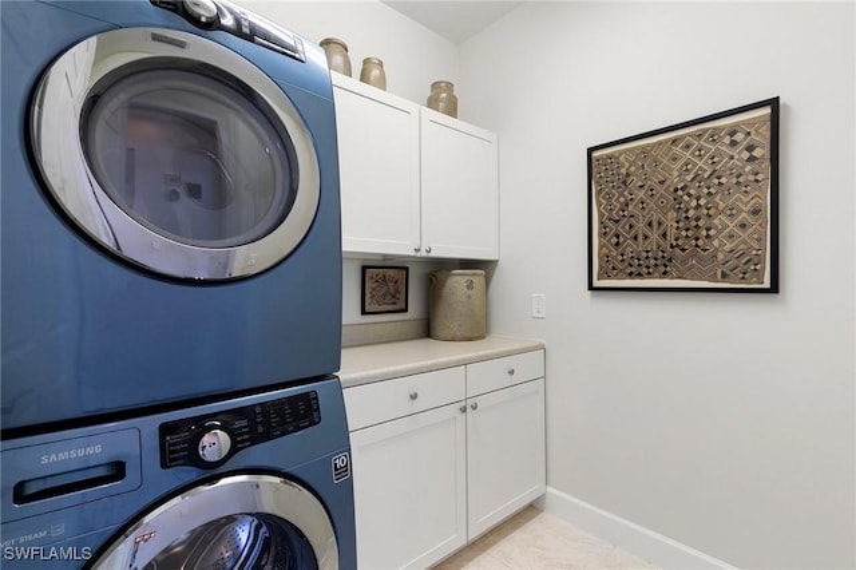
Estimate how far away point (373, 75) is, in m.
1.845
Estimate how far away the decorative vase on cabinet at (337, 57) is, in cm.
170.7
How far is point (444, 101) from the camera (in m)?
2.098
